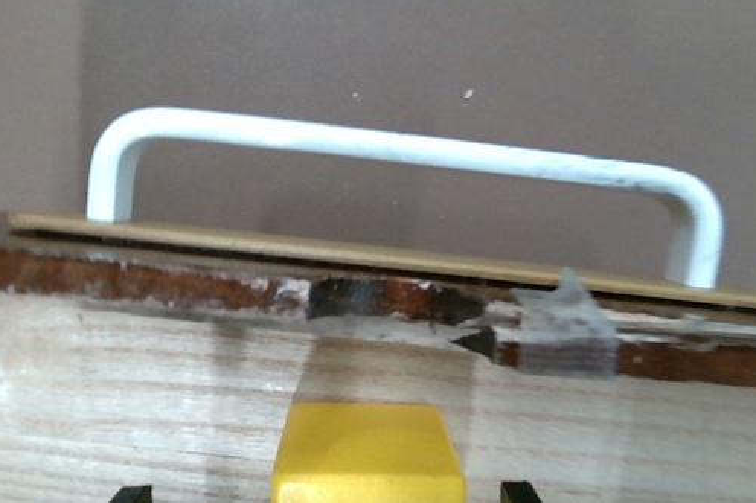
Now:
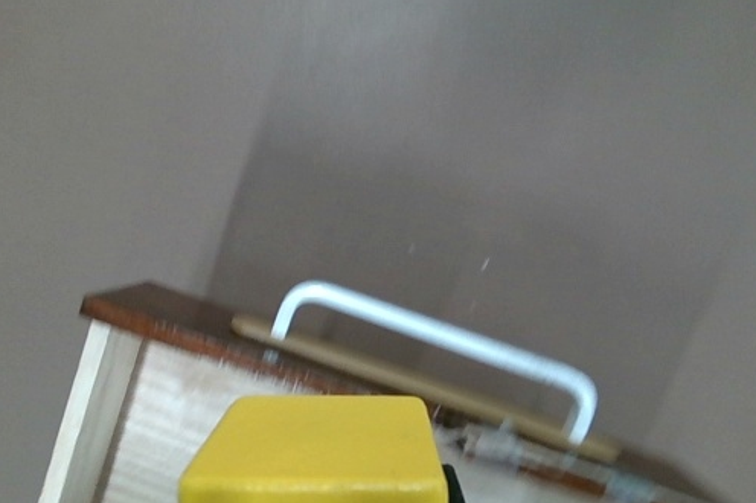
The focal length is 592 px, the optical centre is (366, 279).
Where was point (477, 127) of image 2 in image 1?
out of view
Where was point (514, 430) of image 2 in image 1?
[585, 289]
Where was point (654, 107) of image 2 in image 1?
out of view
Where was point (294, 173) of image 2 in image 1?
[157, 21]
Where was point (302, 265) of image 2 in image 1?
[205, 159]
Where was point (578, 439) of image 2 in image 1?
[701, 286]
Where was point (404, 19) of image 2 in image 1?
out of view
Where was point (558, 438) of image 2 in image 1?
[666, 291]
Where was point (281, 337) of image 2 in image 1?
[112, 221]
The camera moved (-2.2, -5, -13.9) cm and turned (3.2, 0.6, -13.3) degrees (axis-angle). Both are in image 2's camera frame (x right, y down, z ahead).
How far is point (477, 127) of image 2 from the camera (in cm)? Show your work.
Match in image 1: out of view, so can't triangulate
Estimated depth ≈ 41.4 cm
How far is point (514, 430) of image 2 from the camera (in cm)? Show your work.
Match in image 1: (585, 289)
Lens distortion: small
Corrected for the turn = (585, 289) rotated by (-3.2, -0.6, 13.3) degrees = (567, 371)
Shift in y = 371 - 430 = -59 px
Pixels from centre = 371 - 279 = 92 px
Depth = (focal length × move down - pixels from centre × move ahead) / shift = (592 × (-5) - 92 × (-13.9)) / (-59) = (-2960 - (-1278.8)) / (-59) = -1681.2 / (-59) = 28.5 cm
